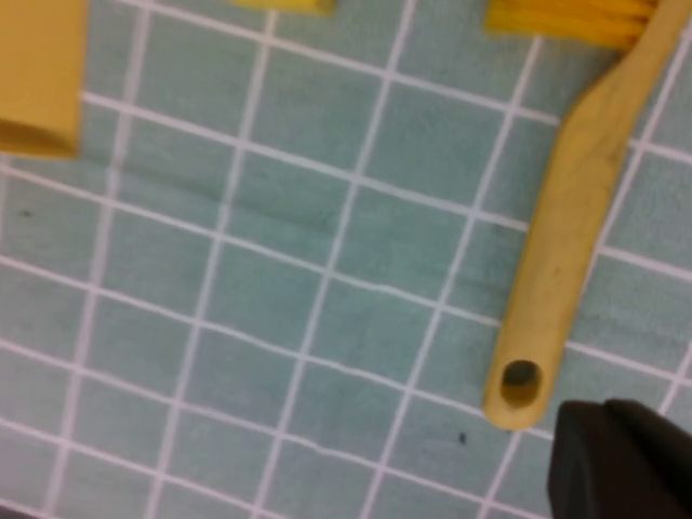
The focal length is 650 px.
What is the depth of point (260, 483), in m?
0.299
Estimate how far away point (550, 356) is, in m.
0.247
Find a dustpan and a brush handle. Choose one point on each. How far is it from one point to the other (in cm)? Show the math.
Dustpan: pixel (41, 31), depth: about 25.8 cm
Brush handle: pixel (589, 148), depth: about 22.8 cm
Difference in the image plane: about 20.9 cm
Depth difference = 25.8 - 22.8 = 3.0 cm
Straight-line distance = sqrt(difference in the image plane^2 + depth difference^2) = sqrt(20.9^2 + 3.0^2) = 21.1 cm
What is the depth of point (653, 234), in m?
0.247
